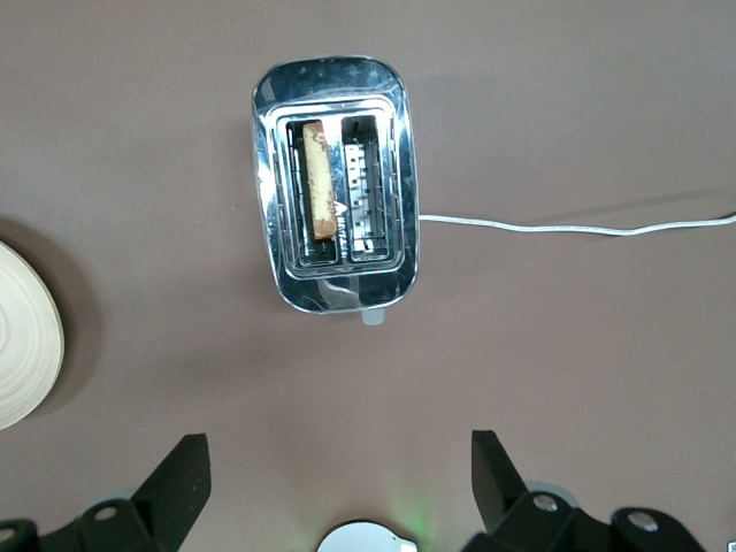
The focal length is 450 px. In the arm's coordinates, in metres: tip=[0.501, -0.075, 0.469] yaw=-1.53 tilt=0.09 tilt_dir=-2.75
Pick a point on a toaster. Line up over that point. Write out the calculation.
Toaster: at (335, 282)
Going straight down, the gripper lands at: (348, 280)
Gap right in the picture ≈ -0.014 m
Gap up in the picture ≈ -0.002 m
Picture right, in the arm's axes = (cos(yaw), sin(yaw)) = (cos(-1.53), sin(-1.53)) = (0.041, -0.999)
Picture up, in the arm's axes = (-sin(yaw), cos(yaw)) = (0.999, 0.041)
Move = gap right × picture right + gap up × picture up = -0.014 × (0.041, -0.999) + (-0.002) × (0.999, 0.041) = (-0.003, 0.014) m
New position = tip + move = (0.501, -0.075) + (-0.003, 0.014) = (0.498, -0.061) m
Length of the move = √((-0.003)² + 0.014²) = 0.014 m
Already lined up (within 0.02 m)? 0.014 < 0.02, so yes
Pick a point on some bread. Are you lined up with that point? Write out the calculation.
Bread: at (321, 181)
Going straight down, the gripper lands at: (348, 280)
Gap right in the picture ≈ -0.024 m
Gap up in the picture ≈ 0.098 m
Picture right, in the arm's axes = (cos(yaw), sin(yaw)) = (cos(-1.53), sin(-1.53)) = (0.041, -0.999)
Picture up, in the arm's axes = (-sin(yaw), cos(yaw)) = (0.999, 0.041)
Move = gap right × picture right + gap up × picture up = -0.024 × (0.041, -0.999) + 0.098 × (0.999, 0.041) = (0.097, 0.028) m
New position = tip + move = (0.501, -0.075) + (0.097, 0.028) = (0.598, -0.047) m
Length of the move = √(0.097² + 0.028²) = 0.101 m
Lined up (within 0.02 m)? 0.101 ≥ 0.02, so no
